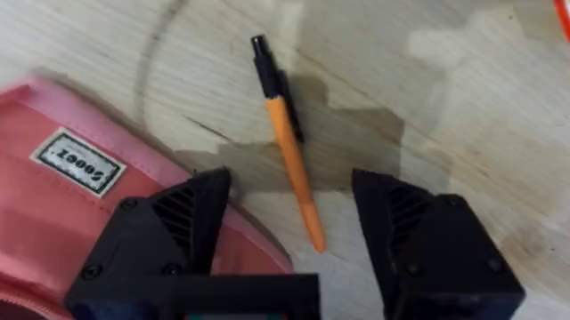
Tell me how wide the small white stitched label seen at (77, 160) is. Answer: 2.1 centimetres
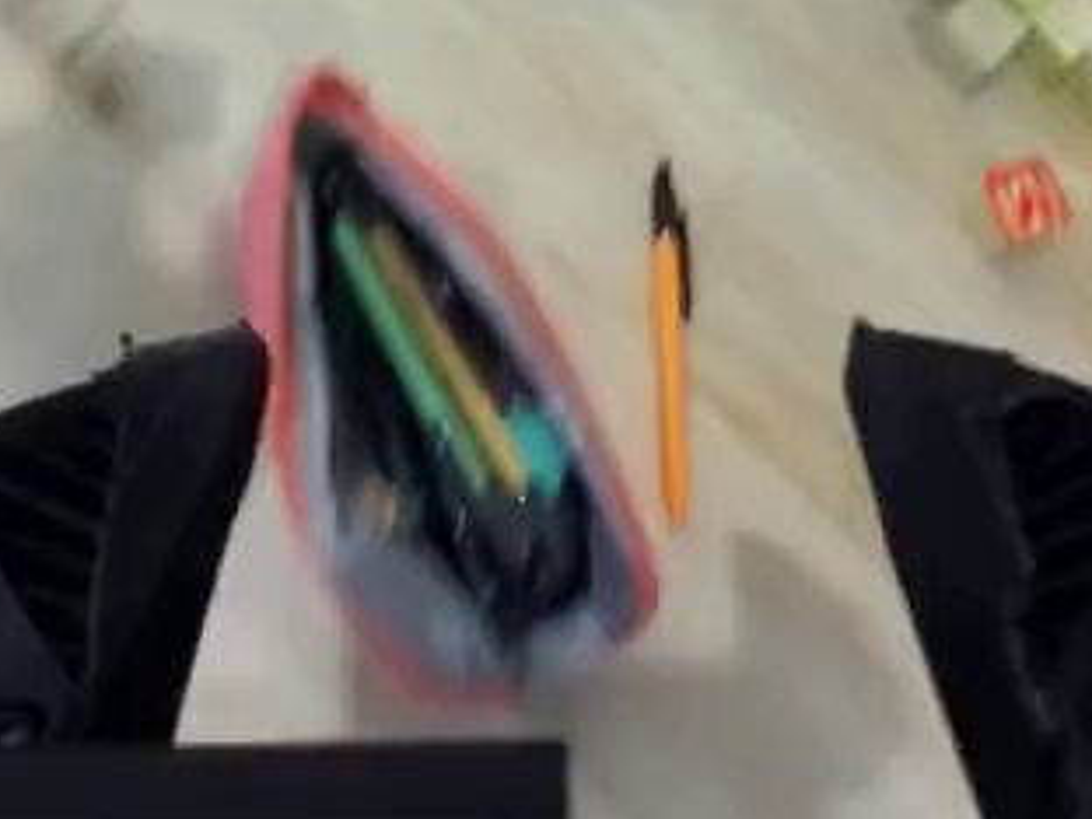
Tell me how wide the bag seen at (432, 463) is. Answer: 10.2 centimetres
